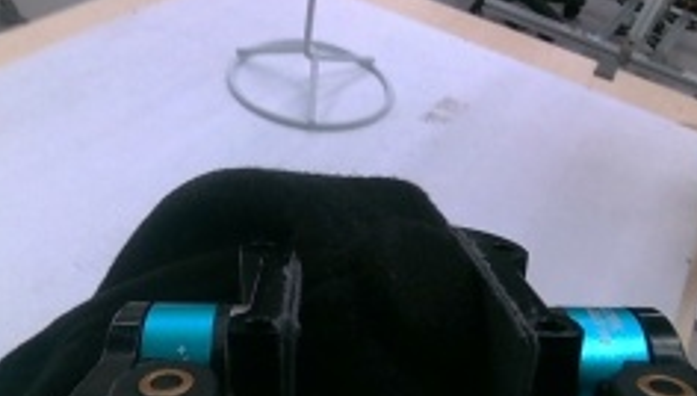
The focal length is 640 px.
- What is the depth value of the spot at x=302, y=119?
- 49.9 cm
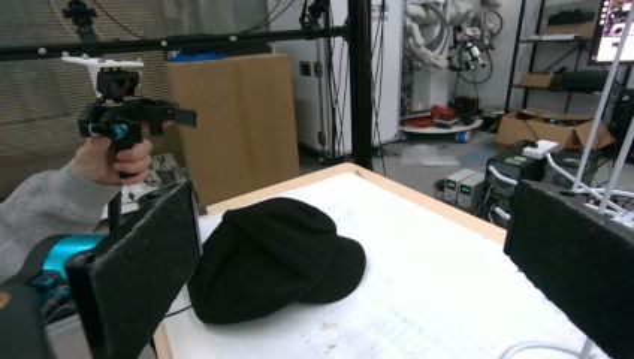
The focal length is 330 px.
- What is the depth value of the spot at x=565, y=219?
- 7.1 cm
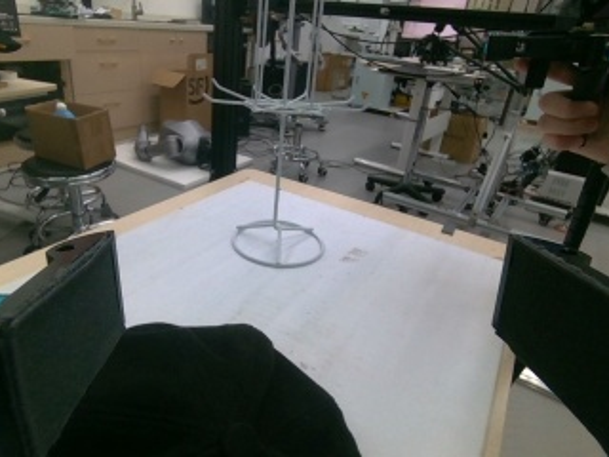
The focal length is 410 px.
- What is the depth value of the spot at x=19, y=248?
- 160.5 cm
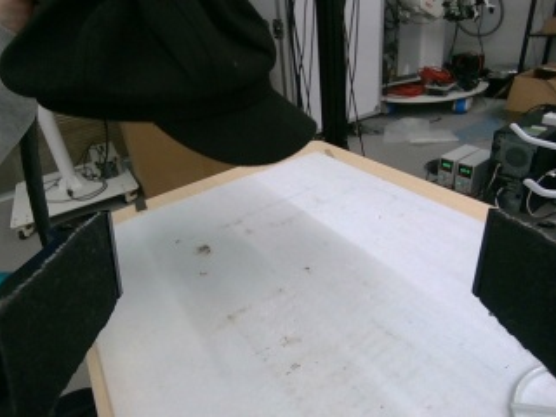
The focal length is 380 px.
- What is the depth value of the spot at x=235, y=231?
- 57.5 cm
